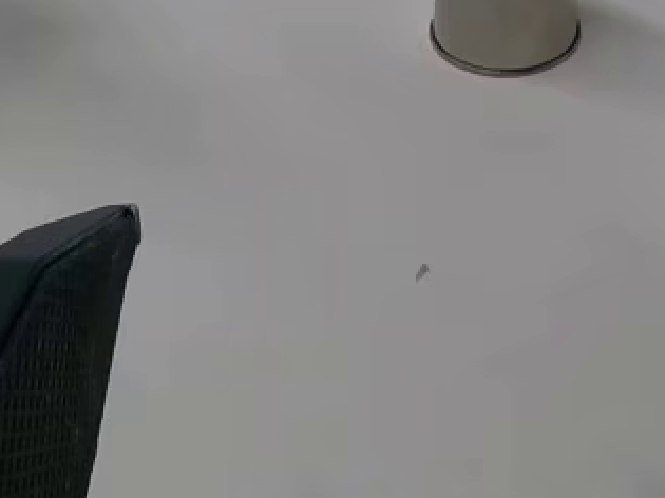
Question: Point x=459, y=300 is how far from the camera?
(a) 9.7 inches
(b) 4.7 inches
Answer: (a)

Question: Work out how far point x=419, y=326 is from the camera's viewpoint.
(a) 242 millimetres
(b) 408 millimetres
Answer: (a)

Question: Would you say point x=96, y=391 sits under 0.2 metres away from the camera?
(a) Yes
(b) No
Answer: (a)

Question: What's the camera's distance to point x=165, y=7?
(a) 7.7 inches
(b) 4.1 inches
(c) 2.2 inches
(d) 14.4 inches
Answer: (d)

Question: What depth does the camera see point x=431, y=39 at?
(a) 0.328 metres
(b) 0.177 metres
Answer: (a)

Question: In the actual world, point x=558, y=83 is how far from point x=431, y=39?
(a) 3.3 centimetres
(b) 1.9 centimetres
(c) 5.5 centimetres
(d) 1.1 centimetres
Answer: (c)

